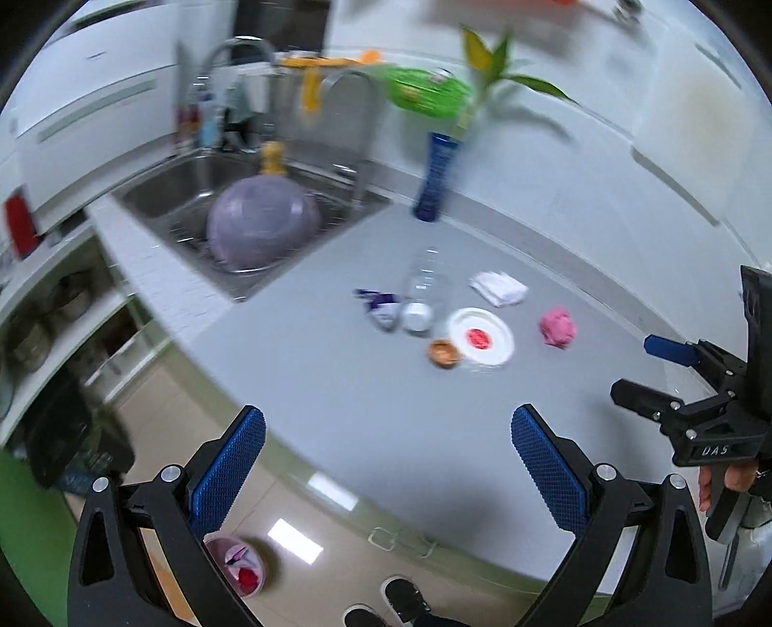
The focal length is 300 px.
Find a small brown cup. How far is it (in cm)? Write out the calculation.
Pixel: (443, 353)
Endpoints: (430, 342), (455, 365)
Size in pixels = √((455 - 430)² + (365 - 342)²) = 34 px
Real size ≈ 4.0 cm
Depth = focal length · real size / size in pixels = 300 · 4.0 / 34 = 35.3 cm
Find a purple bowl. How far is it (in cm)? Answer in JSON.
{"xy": [263, 227], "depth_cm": 42.8}
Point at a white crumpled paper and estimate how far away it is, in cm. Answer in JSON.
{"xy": [498, 288], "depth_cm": 43.1}
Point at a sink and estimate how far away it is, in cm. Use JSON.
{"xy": [193, 193], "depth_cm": 77.7}
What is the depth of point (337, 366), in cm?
31.9
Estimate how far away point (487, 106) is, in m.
0.418
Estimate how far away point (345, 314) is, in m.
0.371
